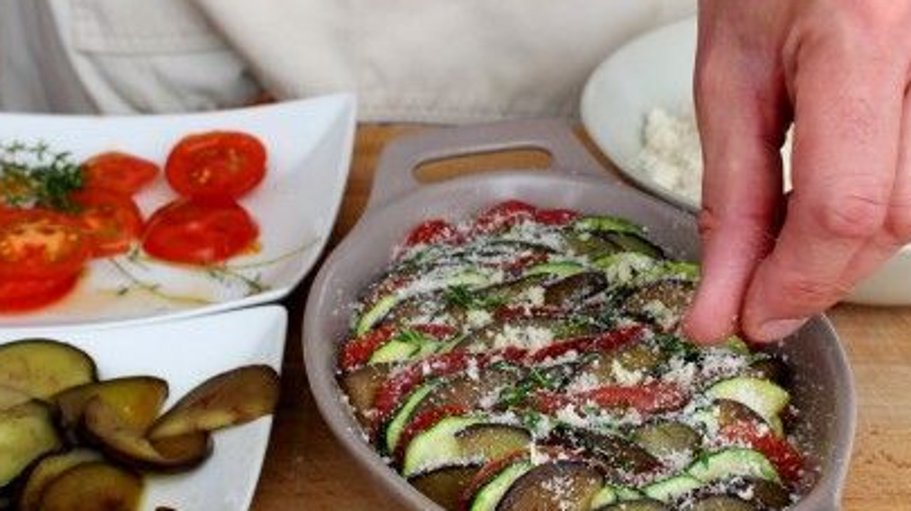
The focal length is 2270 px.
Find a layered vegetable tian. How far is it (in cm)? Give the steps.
Location: (565, 386)
Edge pixels: (358, 305), (808, 480)
Size in the image = √((808 − 358)² + (480 − 305)²) = 483 px
Actual size ≈ 15.1 cm
Depth = focal length × actual size / size in the image = 2270 × 15.1 / 483 = 71.0 cm
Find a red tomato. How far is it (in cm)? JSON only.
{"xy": [7, 287], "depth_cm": 83.3}
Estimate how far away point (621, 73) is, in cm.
93.0
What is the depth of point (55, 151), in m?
0.93
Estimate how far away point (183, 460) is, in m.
0.73
